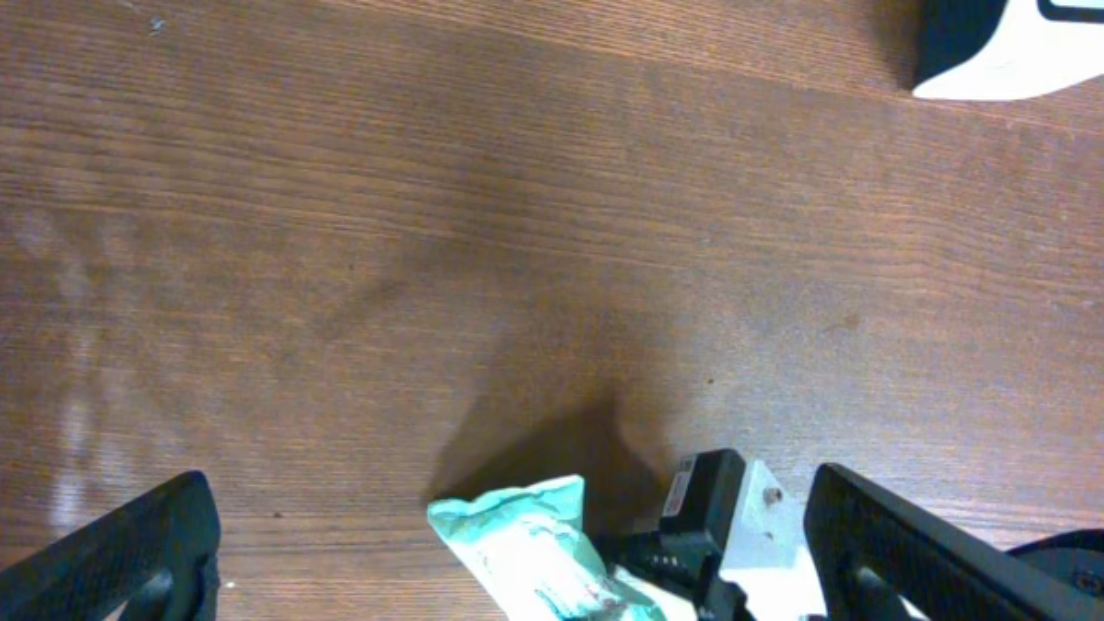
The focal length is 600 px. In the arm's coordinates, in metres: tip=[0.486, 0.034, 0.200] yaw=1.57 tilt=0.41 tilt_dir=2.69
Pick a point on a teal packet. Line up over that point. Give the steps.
Teal packet: pixel (511, 531)
Spot straight below the gripper: (434, 321)
Gap right in the picture: about 0.034 m
Gap up in the picture: about -0.096 m
Picture right, in the arm's axes = (cos(yaw), sin(yaw)) = (cos(1.57), sin(1.57)) = (0.001, 1.000)
Picture up, in the arm's axes = (-sin(yaw), cos(yaw)) = (-1.000, 0.001)
Move = gap right * picture right + gap up * picture up = 0.034 * (0.001, 1.000) + (-0.096) * (-1.000, 0.001) = (0.096, 0.034) m
New position = tip + move = (0.486, 0.034) + (0.096, 0.034) = (0.582, 0.068) m
Distance to move = sqrt(0.096^2 + 0.034^2) = 0.102 m
Lined up before the move (within 0.02 m)? 0.102 >= 0.02, so no
